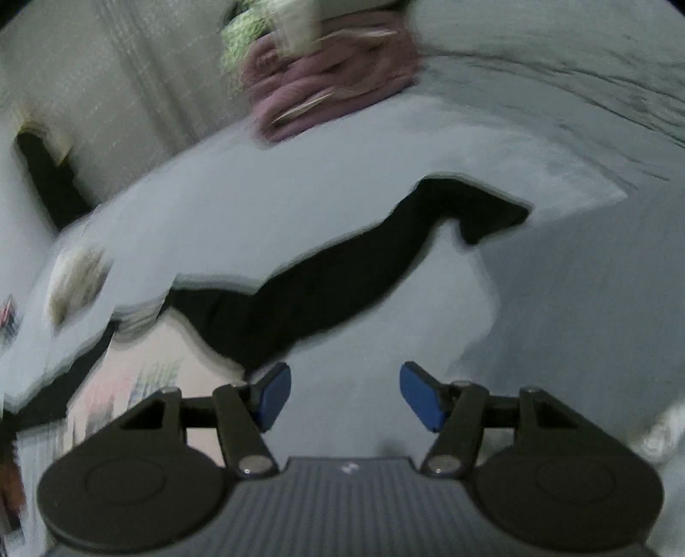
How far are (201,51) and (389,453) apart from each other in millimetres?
2518

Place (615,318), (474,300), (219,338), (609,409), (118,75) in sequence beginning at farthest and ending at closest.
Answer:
(118,75), (219,338), (474,300), (615,318), (609,409)

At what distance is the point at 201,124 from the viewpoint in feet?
6.359

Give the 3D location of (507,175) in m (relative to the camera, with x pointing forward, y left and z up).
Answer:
(0.357, -0.206, 0.155)

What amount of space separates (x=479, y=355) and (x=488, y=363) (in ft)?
0.039

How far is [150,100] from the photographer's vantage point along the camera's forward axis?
1659 millimetres

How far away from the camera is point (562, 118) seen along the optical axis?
34.9 centimetres

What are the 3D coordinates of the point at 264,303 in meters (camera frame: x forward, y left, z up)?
(0.345, 0.094, -0.009)

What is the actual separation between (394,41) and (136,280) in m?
0.868

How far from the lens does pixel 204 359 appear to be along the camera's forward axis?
323mm

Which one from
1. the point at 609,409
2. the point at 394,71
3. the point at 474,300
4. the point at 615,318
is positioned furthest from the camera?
the point at 394,71

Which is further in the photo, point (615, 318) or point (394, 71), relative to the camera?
point (394, 71)

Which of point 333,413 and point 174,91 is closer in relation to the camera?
point 333,413

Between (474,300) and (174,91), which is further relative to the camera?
(174,91)

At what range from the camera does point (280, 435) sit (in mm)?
245

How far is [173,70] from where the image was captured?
1.583 metres

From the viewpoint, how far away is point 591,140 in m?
0.306

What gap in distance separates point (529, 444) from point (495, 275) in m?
0.247

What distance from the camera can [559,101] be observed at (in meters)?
0.348

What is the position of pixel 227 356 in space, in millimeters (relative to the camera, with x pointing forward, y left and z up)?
(316, 128, -64)

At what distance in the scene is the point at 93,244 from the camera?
86.4 cm

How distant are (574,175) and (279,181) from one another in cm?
50.6

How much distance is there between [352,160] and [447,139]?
0.568ft
